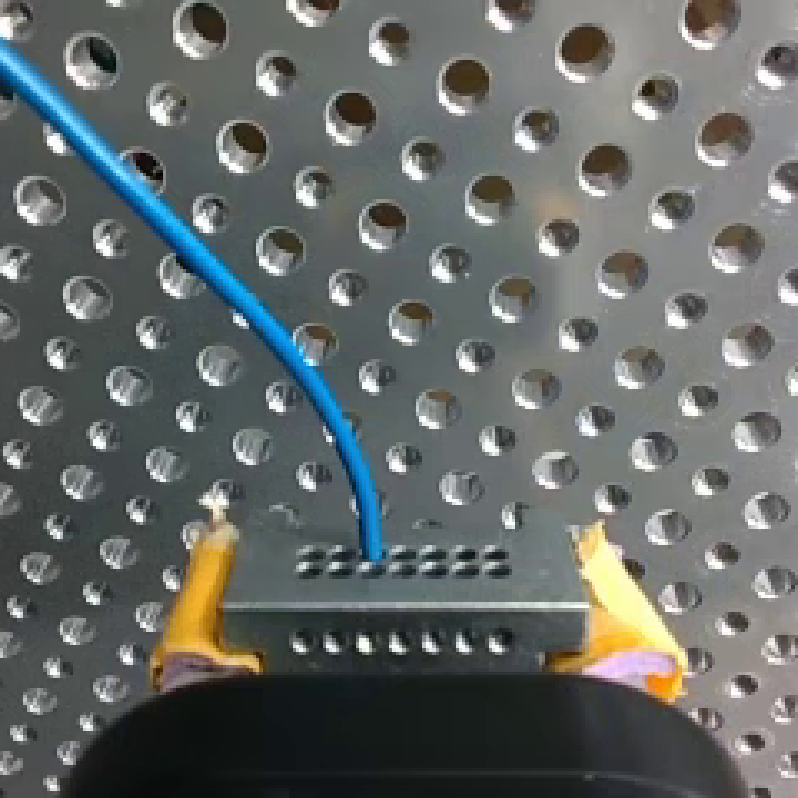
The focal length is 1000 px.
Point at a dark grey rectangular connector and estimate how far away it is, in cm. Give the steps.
Pixel: (467, 606)
Edge pixels: (224, 598), (583, 598)
Apparent size = 583 - 224 = 359 px
True size ≈ 4.4 cm
Distance = focal length · true size / apparent size = 1000 · 4.4 / 359 = 12.3 cm
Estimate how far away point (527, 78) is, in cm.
16.9
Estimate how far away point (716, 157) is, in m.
0.175
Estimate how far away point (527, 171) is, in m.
0.177
